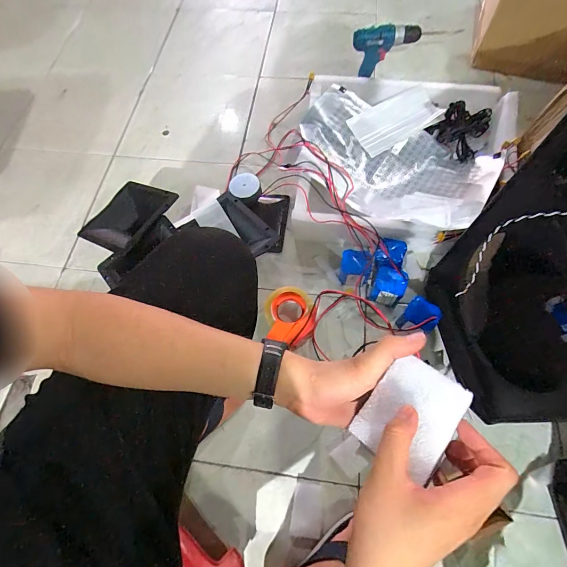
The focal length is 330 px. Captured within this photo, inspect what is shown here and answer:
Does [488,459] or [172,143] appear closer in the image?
[488,459]

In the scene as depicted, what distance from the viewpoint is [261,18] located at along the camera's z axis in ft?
4.226

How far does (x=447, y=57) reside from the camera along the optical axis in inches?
43.18

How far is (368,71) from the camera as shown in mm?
982

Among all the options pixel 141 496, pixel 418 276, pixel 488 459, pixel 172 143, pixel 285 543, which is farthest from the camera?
pixel 172 143

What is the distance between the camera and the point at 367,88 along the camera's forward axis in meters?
0.964

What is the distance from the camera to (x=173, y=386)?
32.2cm

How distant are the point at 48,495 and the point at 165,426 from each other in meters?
0.119

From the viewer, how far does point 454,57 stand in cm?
109.5

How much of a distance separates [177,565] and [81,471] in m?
0.140

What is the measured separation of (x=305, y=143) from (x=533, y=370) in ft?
2.354

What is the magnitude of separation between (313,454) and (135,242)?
589 millimetres

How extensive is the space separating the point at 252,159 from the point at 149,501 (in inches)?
34.87

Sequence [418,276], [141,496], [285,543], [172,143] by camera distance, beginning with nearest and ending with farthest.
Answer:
[141,496] → [285,543] → [418,276] → [172,143]

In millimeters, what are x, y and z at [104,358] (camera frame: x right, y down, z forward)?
(-170, 71, 311)

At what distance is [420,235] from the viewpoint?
775 millimetres

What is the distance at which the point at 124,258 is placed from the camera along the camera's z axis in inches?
28.31

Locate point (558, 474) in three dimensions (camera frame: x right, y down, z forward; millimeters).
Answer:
(536, 371, 641)

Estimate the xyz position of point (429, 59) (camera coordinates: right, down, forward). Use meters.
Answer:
(0.483, -0.739, 1.088)

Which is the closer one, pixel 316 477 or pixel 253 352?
pixel 253 352

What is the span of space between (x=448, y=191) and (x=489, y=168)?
0.123 meters

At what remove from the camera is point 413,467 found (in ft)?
0.840

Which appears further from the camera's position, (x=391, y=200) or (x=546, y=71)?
(x=546, y=71)
